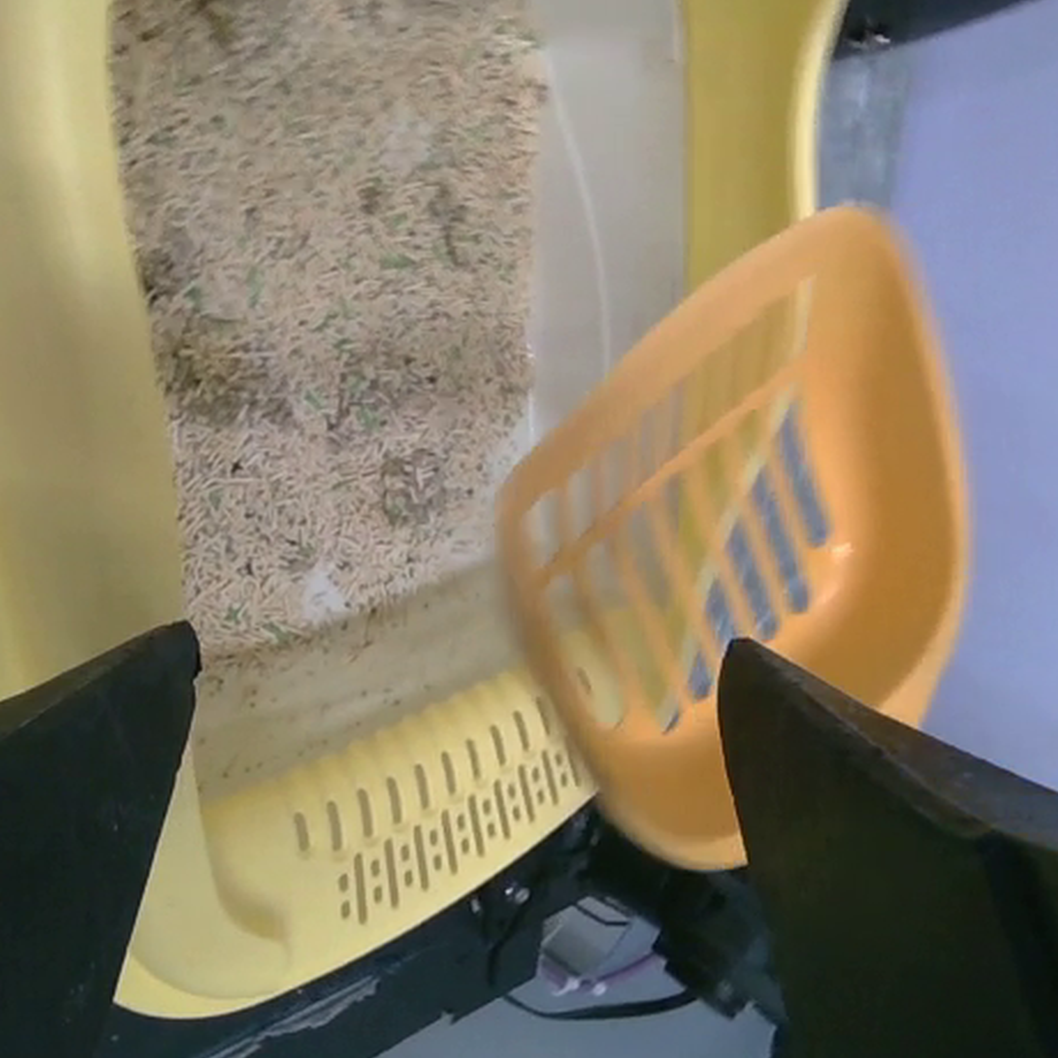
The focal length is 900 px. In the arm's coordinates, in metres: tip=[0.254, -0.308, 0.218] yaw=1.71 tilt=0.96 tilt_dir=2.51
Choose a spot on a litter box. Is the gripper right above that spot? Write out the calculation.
Litter box: pixel (389, 762)
Spot straight below the gripper: (58, 489)
Error right in the picture ≈ 0.079 m
Error up in the picture ≈ -0.097 m
Picture right, in the arm's axes = (cos(yaw), sin(yaw)) = (cos(1.71), sin(1.71)) = (-0.139, 0.990)
Picture up, in the arm's axes = (-sin(yaw), cos(yaw)) = (-0.990, -0.139)
Move = error right × picture right + error up × picture up = 0.079 × (-0.139, 0.990) + (-0.097) × (-0.990, -0.139) = (0.085, 0.092) m
New position = tip + move = (0.254, -0.308) + (0.085, 0.092) = (0.339, -0.216) m
Distance to move = √(0.085² + 0.092²) = 0.125 m
Lined up (within 0.02 m)? 0.125 ≥ 0.02, so no
